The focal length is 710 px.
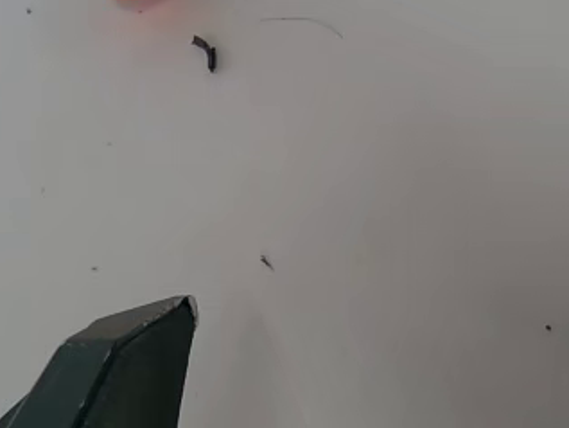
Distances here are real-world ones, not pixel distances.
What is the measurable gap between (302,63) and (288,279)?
4.6 centimetres

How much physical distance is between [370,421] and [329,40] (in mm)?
75

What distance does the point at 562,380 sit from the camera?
0.097 metres

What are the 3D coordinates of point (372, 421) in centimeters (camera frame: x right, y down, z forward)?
(1.4, 3.3, 10.8)

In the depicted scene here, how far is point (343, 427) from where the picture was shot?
10.9cm

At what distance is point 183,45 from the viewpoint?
16.2cm

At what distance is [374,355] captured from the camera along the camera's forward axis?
11.2cm

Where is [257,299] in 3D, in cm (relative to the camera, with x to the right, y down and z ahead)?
(-0.5, 1.5, 12.6)

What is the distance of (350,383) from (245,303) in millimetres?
25

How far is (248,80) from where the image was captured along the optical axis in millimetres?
149

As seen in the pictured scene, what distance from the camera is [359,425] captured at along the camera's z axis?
0.109 metres

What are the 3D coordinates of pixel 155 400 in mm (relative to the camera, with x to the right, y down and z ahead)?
(-16, 23, 88)

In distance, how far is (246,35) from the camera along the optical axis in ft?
0.508

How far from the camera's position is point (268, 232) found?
0.131 metres

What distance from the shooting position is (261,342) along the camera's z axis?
121mm
